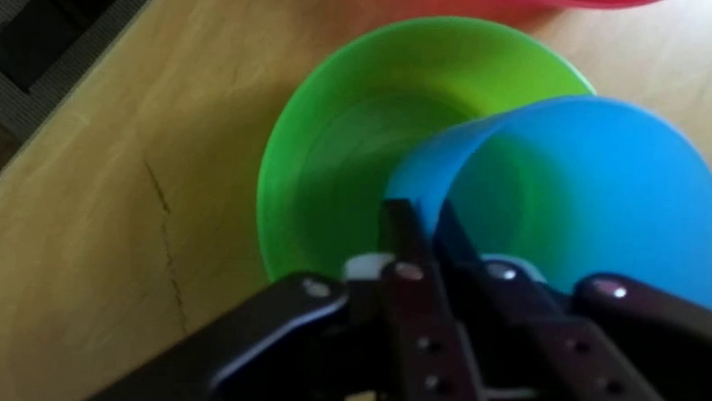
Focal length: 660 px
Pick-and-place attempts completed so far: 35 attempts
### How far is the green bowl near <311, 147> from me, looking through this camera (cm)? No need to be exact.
24 centimetres

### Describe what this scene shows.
A dark robotic gripper is holding a blue cup by its rim over a green bowl on a light wooden surface. Part of a red object shows at the top edge, and there is a dark crack or line in the wood on the left.

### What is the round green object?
It is a green plastic bowl.

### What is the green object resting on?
A wooden surface

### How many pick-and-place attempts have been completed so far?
35 attempts have been completed so far.

